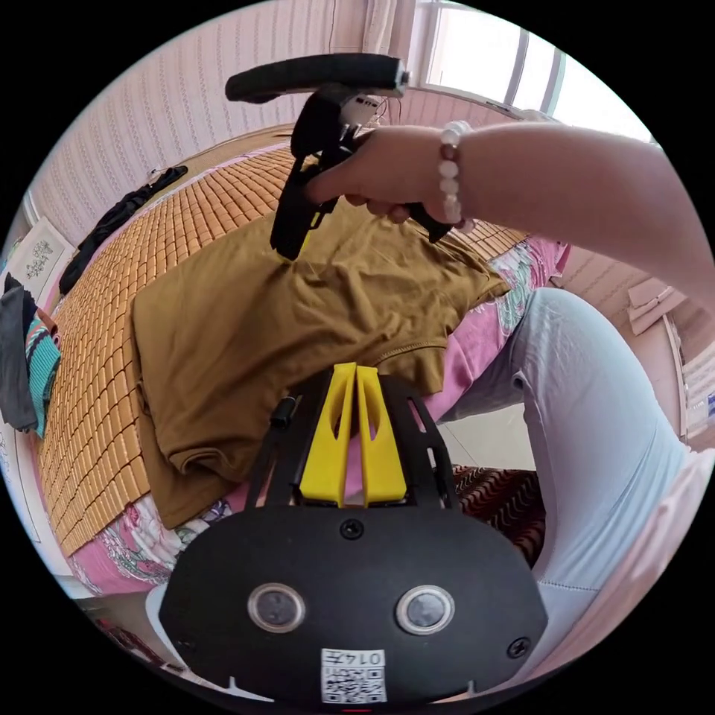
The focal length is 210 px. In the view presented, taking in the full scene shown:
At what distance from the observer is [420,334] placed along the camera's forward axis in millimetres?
214

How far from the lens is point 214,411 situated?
6.74 inches

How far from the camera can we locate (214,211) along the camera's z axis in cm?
32.1

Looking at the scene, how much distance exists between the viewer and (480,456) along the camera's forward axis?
0.740 m

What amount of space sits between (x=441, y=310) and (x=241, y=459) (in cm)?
25.9

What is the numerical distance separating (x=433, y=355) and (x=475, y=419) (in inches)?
30.27

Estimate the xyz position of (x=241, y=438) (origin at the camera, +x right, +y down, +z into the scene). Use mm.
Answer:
(-109, 67, 168)

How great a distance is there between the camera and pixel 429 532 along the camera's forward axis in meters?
0.044

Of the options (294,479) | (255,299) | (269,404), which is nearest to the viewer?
(294,479)

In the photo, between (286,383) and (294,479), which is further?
(286,383)

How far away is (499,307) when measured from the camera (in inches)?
10.24

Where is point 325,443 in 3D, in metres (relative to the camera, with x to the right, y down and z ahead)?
(-0.013, 0.030, 0.076)

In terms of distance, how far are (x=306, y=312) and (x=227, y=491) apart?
0.636ft

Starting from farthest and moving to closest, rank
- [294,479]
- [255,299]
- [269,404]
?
[255,299] > [269,404] > [294,479]

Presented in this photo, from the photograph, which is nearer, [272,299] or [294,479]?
[294,479]

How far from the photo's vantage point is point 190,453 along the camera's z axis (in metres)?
0.146

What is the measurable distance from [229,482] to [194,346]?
0.497 ft

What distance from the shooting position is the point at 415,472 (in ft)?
0.216

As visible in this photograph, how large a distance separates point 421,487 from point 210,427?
0.195 meters

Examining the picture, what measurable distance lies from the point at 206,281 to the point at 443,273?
1.056ft

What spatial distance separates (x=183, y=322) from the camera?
0.203 m

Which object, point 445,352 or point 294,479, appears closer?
point 294,479

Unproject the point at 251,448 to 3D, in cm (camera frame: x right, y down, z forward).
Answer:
(-10.0, 7.6, 16.7)
